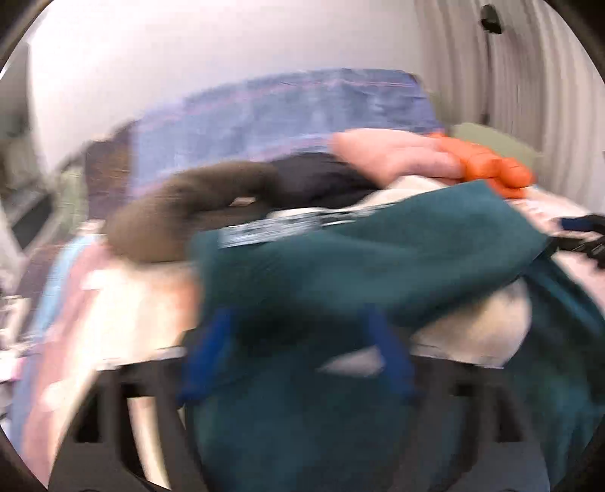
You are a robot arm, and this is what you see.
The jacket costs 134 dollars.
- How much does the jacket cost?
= The jacket costs 134 dollars.
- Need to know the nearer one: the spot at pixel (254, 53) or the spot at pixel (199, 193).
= spot at pixel (199, 193)
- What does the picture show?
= A blurry view from a gripper camera shows a dark teal garment in front of a pile of assorted clothes and fabrics.
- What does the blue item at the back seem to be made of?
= It seems to be made of denim.
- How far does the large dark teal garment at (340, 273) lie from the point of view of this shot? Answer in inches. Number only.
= 6.1
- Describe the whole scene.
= A dark teal garment fills the foreground, with dark gripper jaws with blue parts at the bottom of the view. Behind it are brown, black, pink and orange fabric items on a light, multicoloured surface, with blue denim-like fabric further back. A pale wall and a light curtain are in the background.
